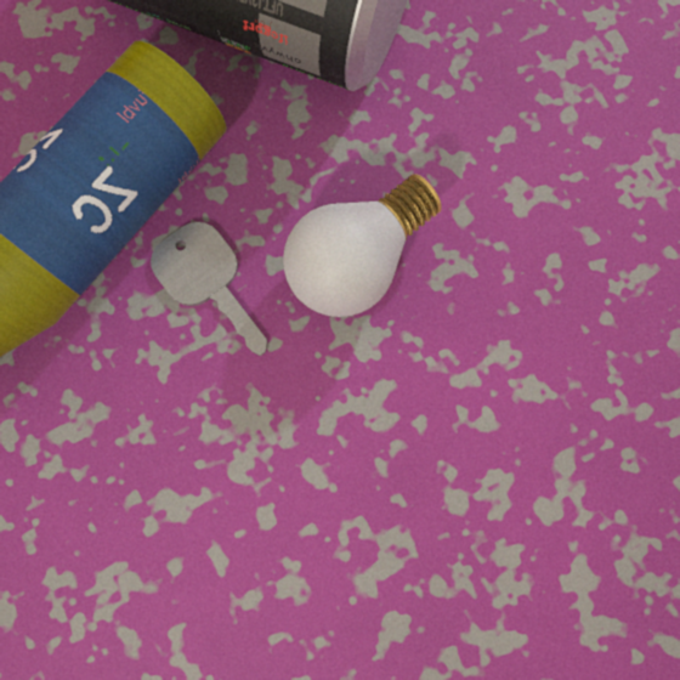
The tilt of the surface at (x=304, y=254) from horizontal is 39 degrees.
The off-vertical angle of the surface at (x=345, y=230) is 77 degrees.
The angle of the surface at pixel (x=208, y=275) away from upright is 90 degrees.
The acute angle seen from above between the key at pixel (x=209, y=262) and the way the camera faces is 38 degrees.
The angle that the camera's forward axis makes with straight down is 12 degrees.
